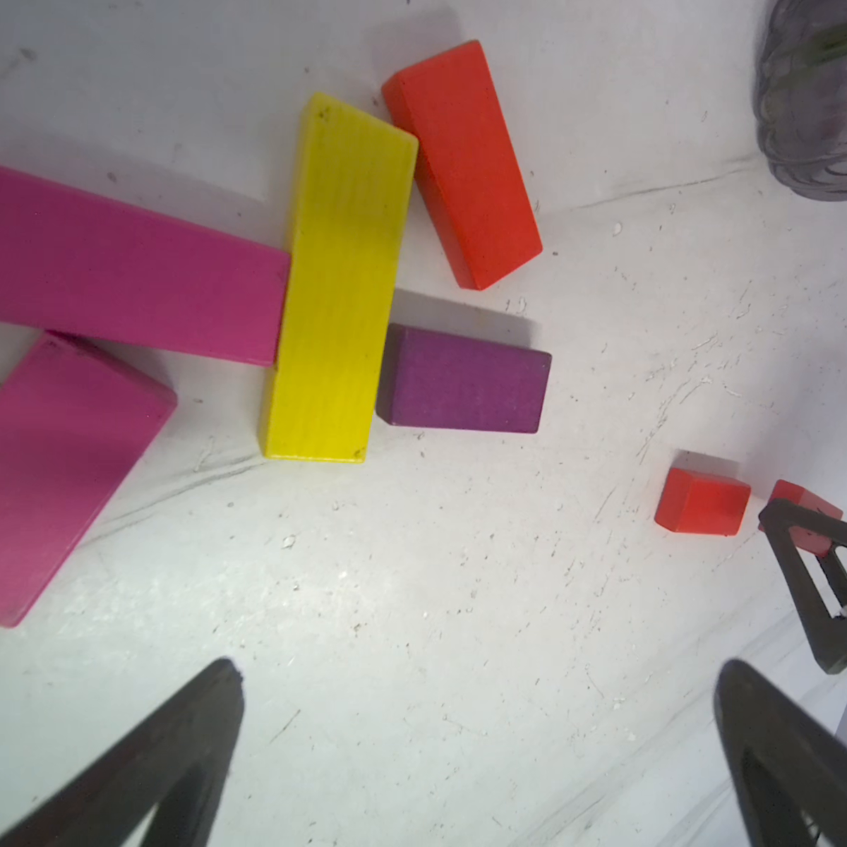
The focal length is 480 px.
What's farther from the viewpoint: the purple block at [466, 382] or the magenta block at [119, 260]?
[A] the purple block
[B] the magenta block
A
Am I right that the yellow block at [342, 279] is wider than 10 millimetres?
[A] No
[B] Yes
B
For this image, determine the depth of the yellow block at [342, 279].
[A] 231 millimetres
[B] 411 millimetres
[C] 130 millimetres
C
